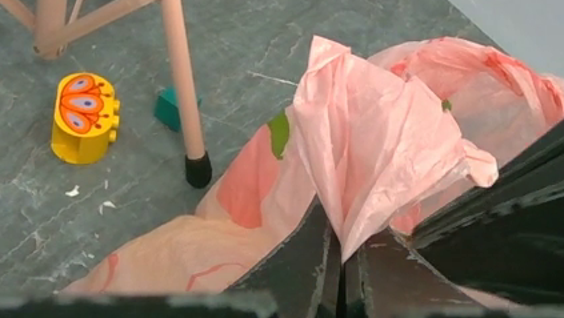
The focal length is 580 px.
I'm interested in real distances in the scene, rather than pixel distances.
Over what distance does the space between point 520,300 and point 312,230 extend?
89 millimetres

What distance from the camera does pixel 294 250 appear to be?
0.326 ft

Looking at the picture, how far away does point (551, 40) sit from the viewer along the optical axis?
0.76 metres

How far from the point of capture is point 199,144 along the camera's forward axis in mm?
435

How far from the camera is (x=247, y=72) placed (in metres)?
0.56

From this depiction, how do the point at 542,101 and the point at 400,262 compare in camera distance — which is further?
the point at 542,101

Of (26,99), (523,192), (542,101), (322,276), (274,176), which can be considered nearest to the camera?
(322,276)

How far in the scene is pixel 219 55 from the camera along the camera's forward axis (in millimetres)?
566

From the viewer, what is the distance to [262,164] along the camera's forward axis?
33.2 centimetres

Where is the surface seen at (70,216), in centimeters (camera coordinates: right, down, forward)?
(-14.0, 3.7, 40.9)

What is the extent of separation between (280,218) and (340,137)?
8.01 inches

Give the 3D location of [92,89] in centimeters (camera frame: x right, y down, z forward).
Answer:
(-13.8, -5.2, 44.4)

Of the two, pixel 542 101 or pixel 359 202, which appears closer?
pixel 359 202

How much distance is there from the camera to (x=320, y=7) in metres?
0.68

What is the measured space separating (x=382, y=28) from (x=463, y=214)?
0.57 m

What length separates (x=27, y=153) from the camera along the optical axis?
430 millimetres

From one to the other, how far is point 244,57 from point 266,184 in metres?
0.28

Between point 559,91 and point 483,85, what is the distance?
0.04m

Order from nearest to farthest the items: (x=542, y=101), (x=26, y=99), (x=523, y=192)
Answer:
(x=523, y=192), (x=542, y=101), (x=26, y=99)

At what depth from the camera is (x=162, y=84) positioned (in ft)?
1.69

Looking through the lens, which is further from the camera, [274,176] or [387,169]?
[274,176]

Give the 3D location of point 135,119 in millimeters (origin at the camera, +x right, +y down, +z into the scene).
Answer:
(-116, -33, 481)
